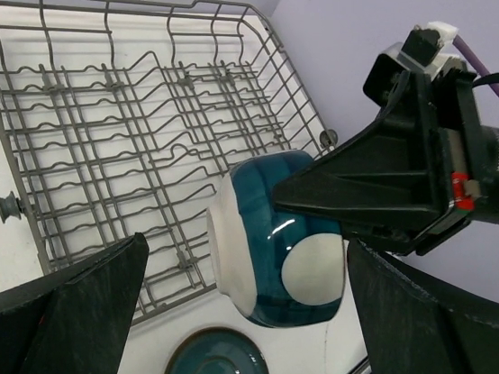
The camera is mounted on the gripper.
Looking at the gripper, you'd find the dark teal plate at (216,373) off to the left in this shot.
Along the camera's depth axis, the dark teal plate at (216,373) relative to the mug is farther.
The sideways direction that takes the gripper away from the mug is left.
Vertical direction of the mug from the dark teal plate at (216,373) in the frame: up
